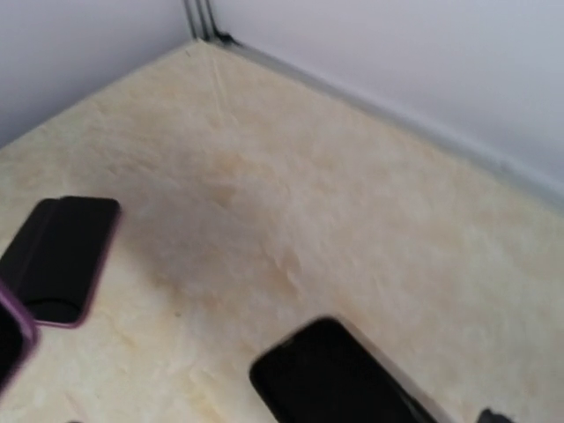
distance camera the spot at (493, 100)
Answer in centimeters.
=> approximately 39.9 cm
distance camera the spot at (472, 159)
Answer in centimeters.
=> approximately 42.4 cm
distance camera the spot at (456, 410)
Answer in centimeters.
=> approximately 26.7 cm
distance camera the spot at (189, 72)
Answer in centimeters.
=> approximately 62.6 cm
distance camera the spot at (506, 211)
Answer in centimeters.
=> approximately 37.2 cm
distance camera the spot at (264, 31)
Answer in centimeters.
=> approximately 62.4 cm
